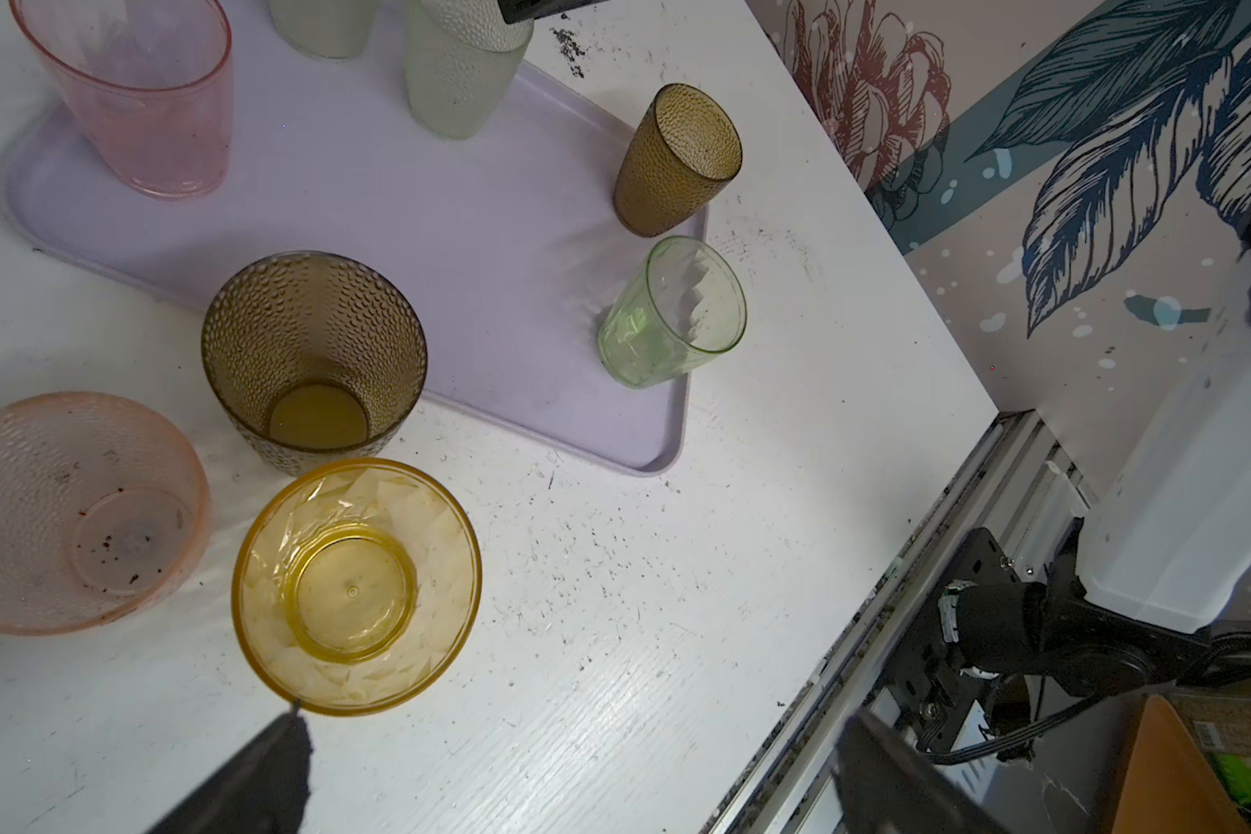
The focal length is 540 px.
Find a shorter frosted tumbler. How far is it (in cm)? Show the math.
Location: (324, 1)
Opposite edges: (270, 12), (375, 12)
Size in pixels = 375 − 270 = 105 px
True size ≈ 6.2 cm
Depth = focal length × true size / size in pixels = 540 × 6.2 / 105 = 31.9 cm
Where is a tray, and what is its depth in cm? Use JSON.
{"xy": [488, 226], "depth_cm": 36.4}
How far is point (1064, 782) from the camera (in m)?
0.45
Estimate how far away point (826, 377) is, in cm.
47.5
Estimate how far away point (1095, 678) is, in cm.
34.4
